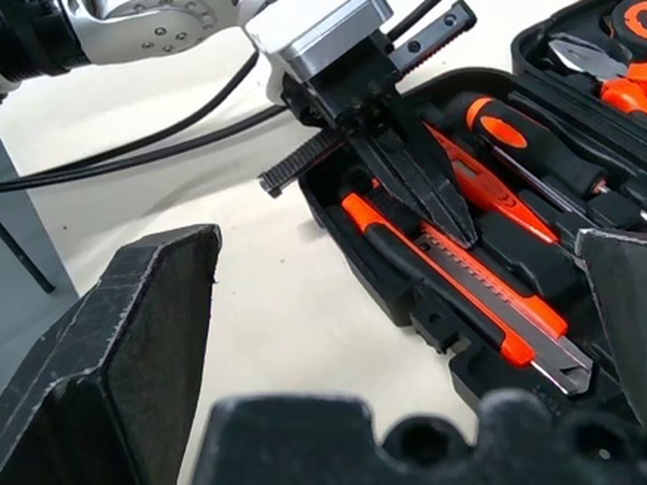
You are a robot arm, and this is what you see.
the point at column 322, row 307 ↔ the point at column 432, row 52 distance (inches) = 5
direct distance the point at column 431, row 261–the point at column 230, row 301 (inches) = 4
point-to-point distance the point at column 606, row 80–the point at column 379, row 182 (inches) = 6
farther target (the point at column 322, row 307, the point at column 156, row 211) = point at column 156, row 211
farther of the point at column 432, row 52 and the point at column 606, row 80 = point at column 606, row 80
viewer distance to the point at column 431, row 261 (inches) = 10
camera range to the point at column 230, row 301 (inches) = 11
camera depth of the point at column 379, row 182 (inches) = 11
